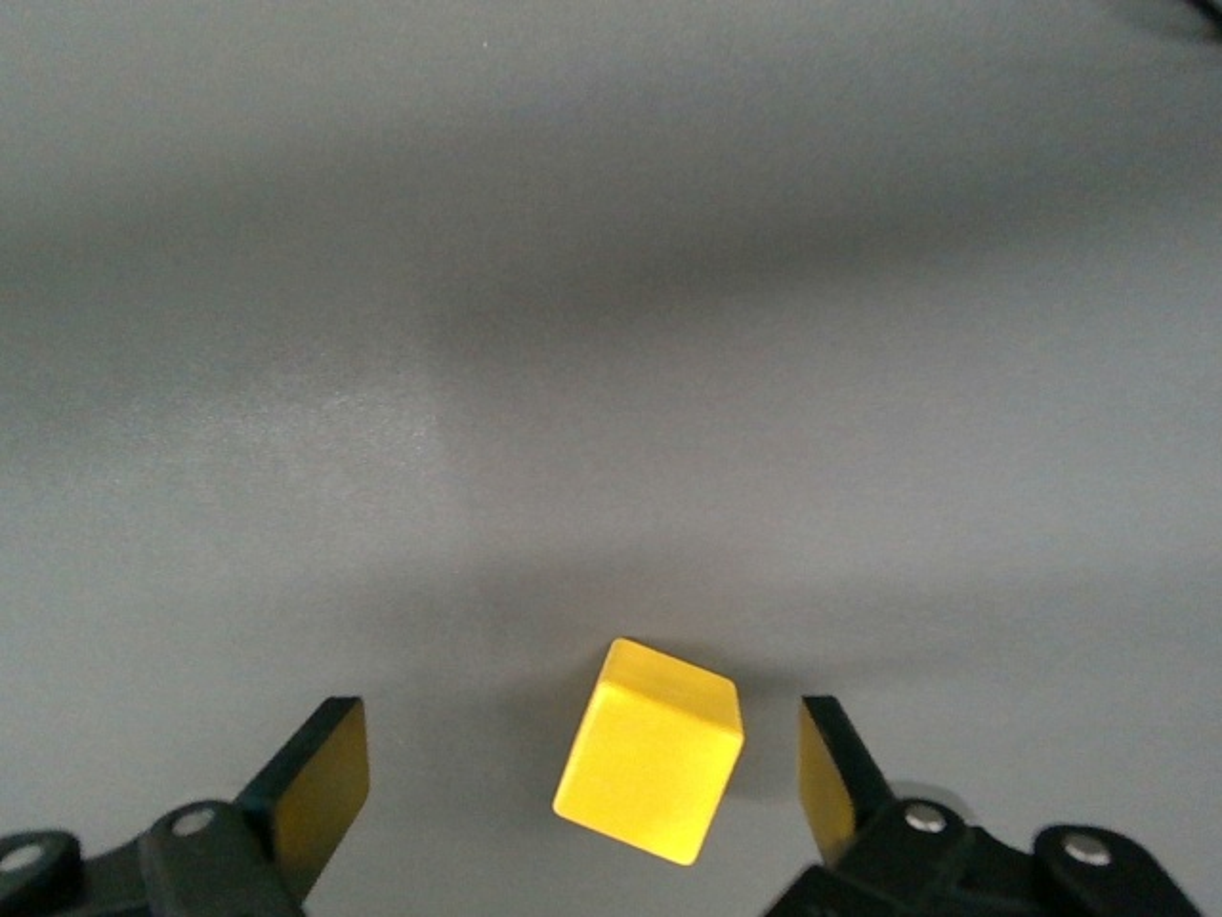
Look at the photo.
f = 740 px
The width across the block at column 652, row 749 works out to 5.0 centimeters.
